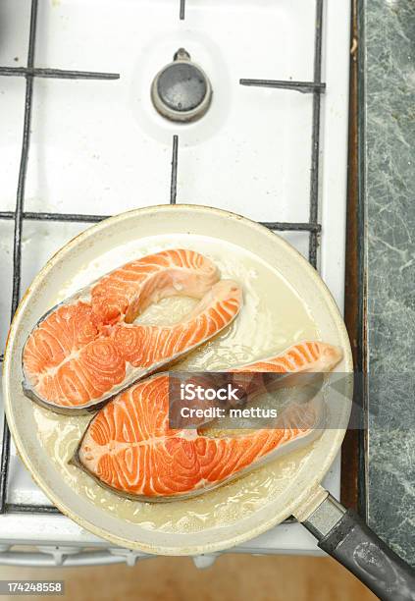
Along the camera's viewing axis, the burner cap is 79.0 centimetres out.
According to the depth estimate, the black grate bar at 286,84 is 79.8 centimetres from the camera.
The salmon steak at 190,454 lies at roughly 71.4 centimetres from the camera.
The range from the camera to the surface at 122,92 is 81.6 centimetres.
